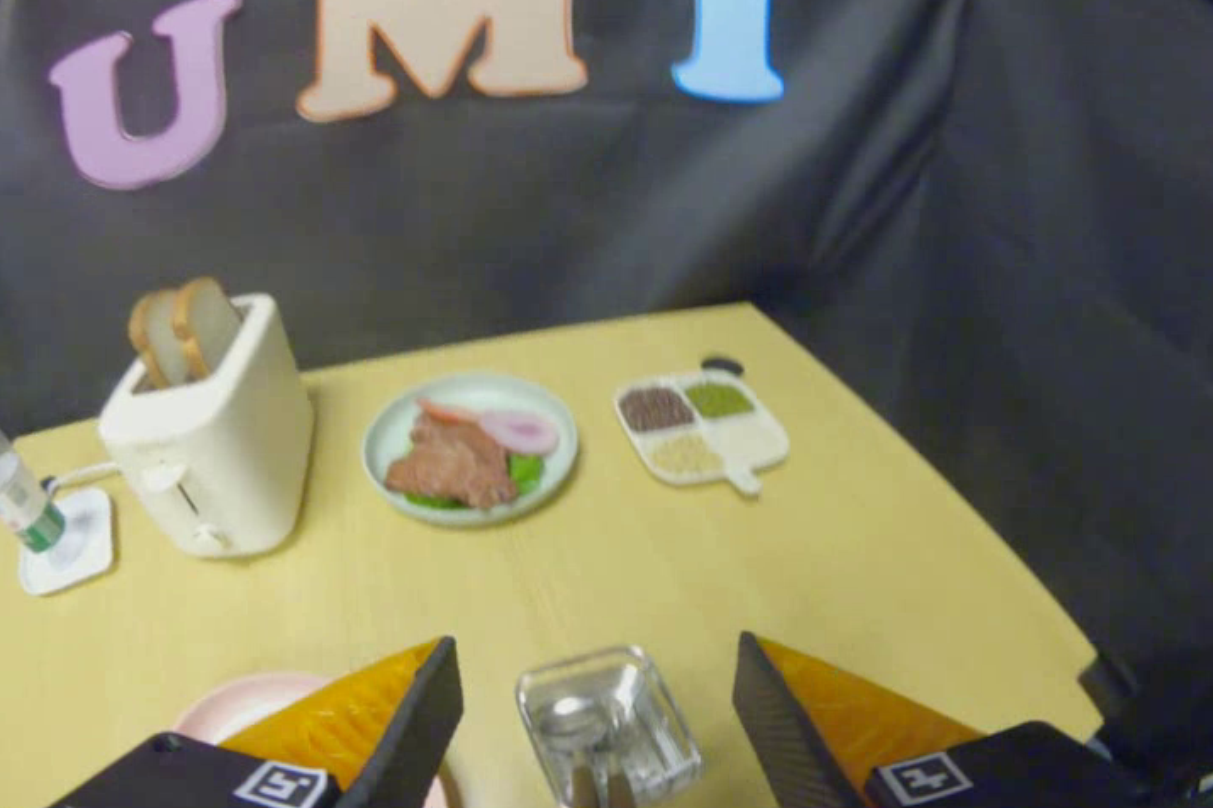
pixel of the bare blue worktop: can't see any bare blue worktop
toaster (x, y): (212, 438)
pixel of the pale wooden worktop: (696, 566)
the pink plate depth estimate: 0.278 meters
